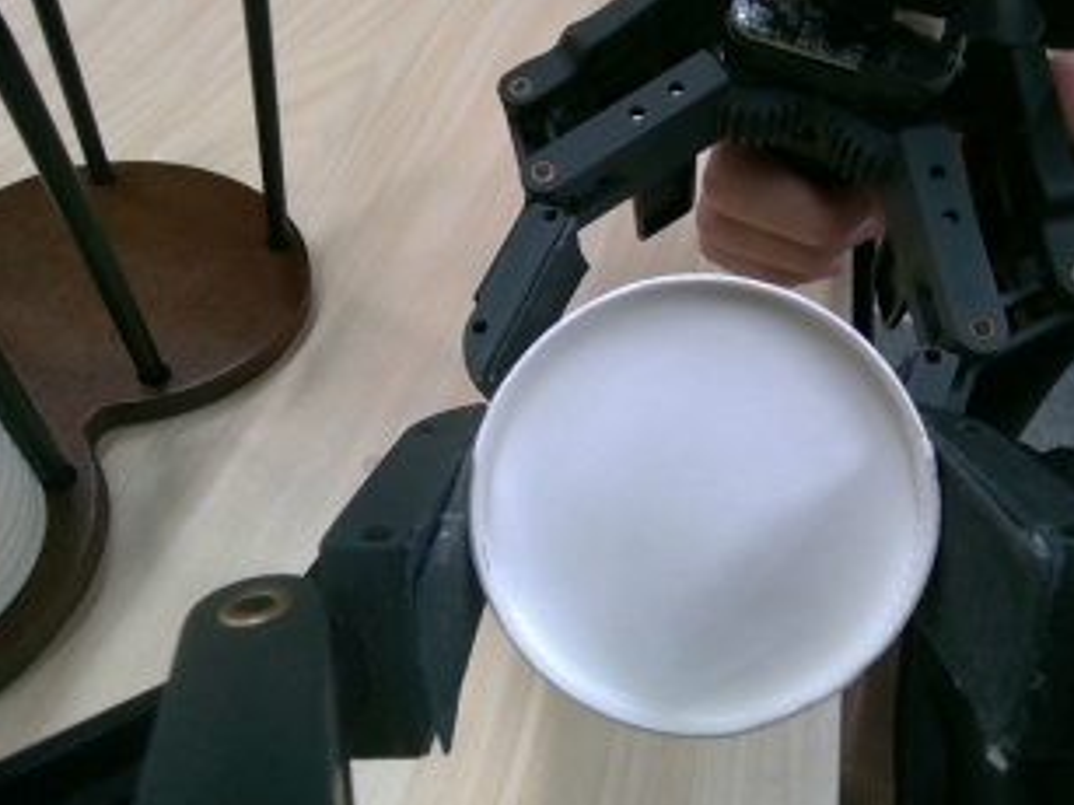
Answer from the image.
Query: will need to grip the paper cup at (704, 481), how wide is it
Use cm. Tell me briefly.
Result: About 5.1 cm across.
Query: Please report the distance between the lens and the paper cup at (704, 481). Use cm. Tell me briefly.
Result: 8.6 cm or so.
